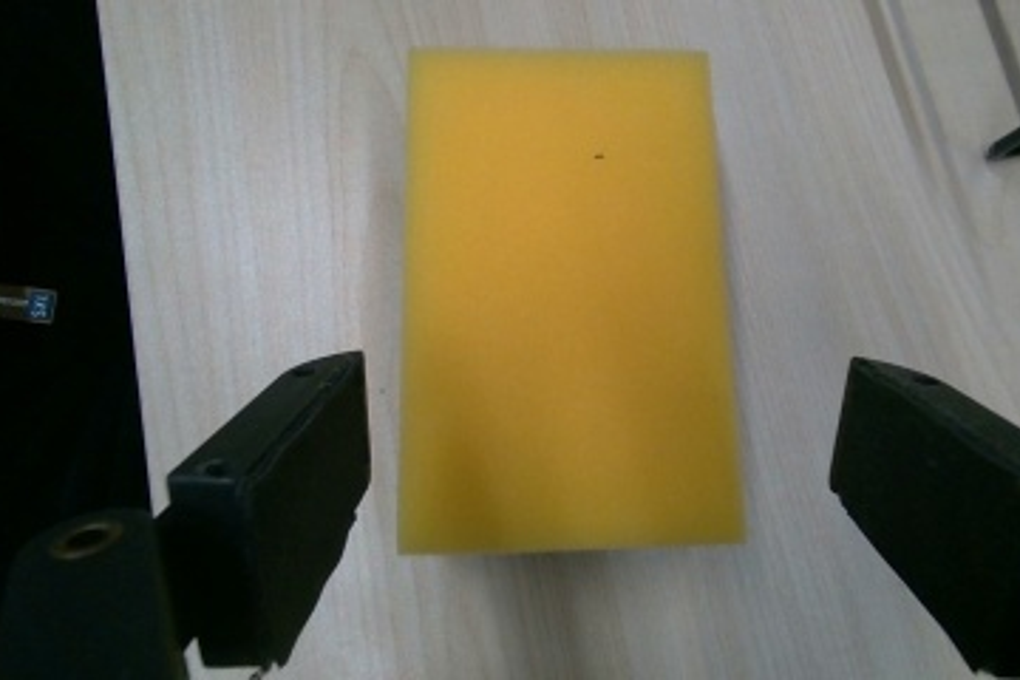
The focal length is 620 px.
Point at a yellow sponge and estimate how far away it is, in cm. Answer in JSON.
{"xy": [568, 443], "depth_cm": 12.6}
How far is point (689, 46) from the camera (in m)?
0.181
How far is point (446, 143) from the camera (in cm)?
13.5
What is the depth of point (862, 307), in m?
0.169
